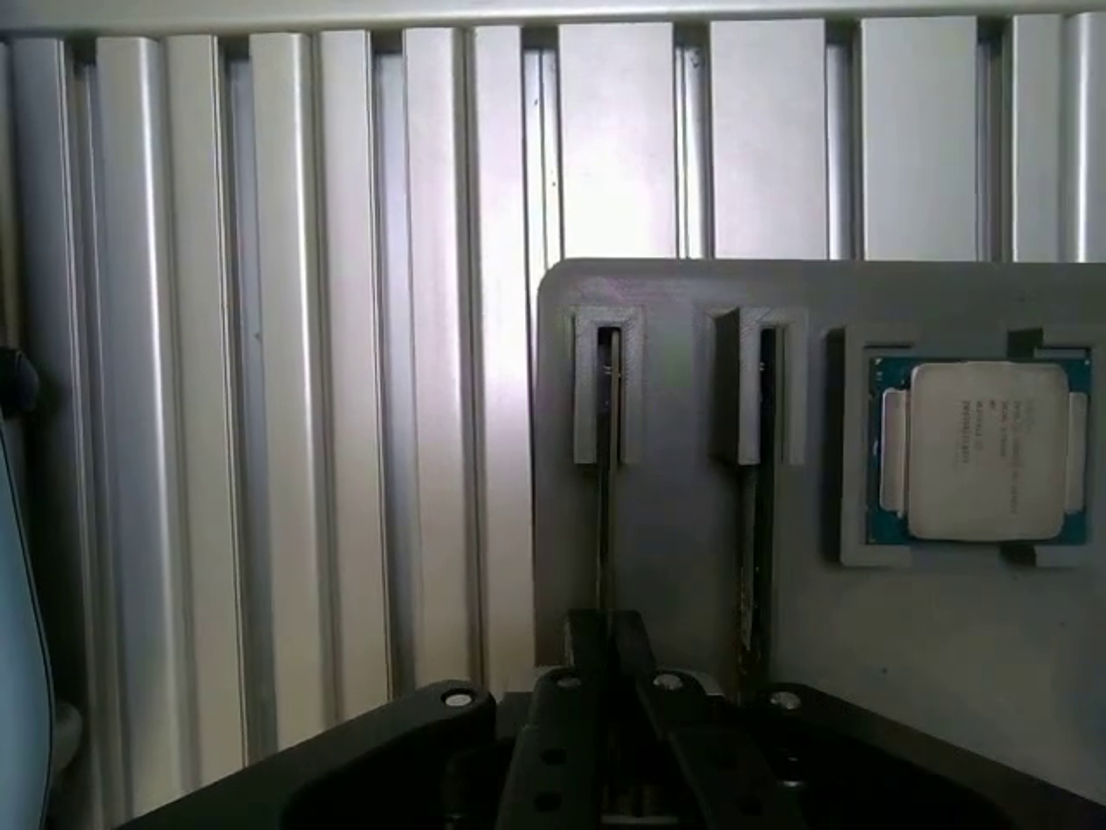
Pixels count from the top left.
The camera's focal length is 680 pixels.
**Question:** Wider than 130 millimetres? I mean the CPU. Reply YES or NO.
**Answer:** NO

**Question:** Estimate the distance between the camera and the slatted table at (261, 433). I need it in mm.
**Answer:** 180

